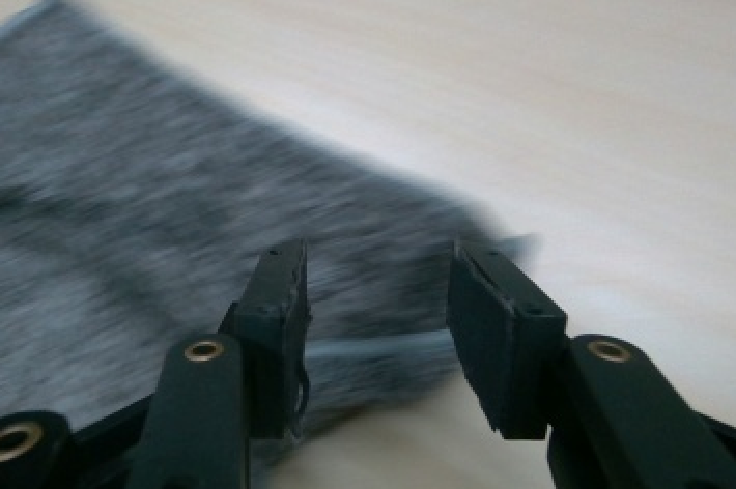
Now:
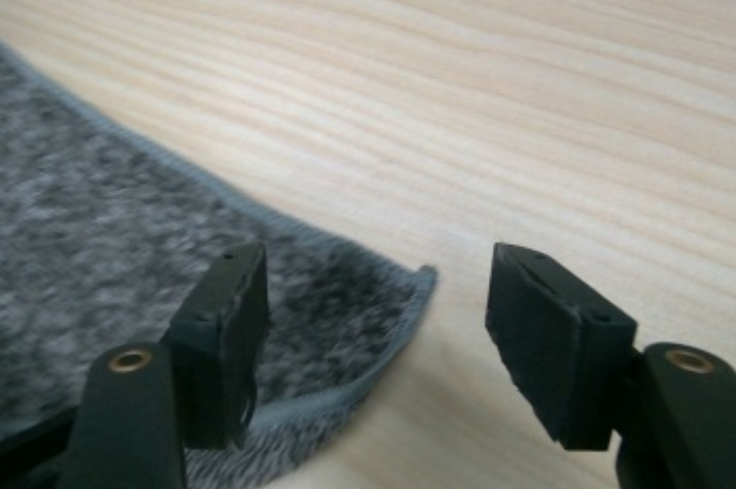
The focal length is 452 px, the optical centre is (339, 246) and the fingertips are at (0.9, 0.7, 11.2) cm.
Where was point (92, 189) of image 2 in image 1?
[236, 169]
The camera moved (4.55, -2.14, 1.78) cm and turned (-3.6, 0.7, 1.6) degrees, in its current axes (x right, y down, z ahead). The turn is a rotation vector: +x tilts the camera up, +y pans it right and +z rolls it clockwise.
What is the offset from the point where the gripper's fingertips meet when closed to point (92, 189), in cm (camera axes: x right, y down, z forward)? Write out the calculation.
In image 1: (236, 169)
Lens distortion: small
Corrected for the turn = (236, 169) rotated by (3.6, -0.7, -1.6) degrees = (226, 142)
Disparity in x = 226 - 92 = 134 px
Pixels from centre = 226 - 339 = -113 px
Depth = (focal length * move right - pixels from centre * move ahead) / disparity = (452 * 4.55 - (-113) * 1.78) / 134 = (2056.6 - (-201.14)) / 134 = 2257.74 / 134 = 16.8 cm
Right of the camera = (x - centre x) * depth / focal length = (92 - 339) * 16.8 / 452 = -9.2 cm
Down from the camera = (y - centre y) * depth / focal length = (189 - 246) * 16.8 / 452 = -2.1 cm
Offset = (right, down, depth) - fingertips = (-9.2, -2.1, 16.8) - (0.9, 0.7, 11.2) = (-10.1, -2.8, 5.6) cm
Is that point where the fingertips would close? no
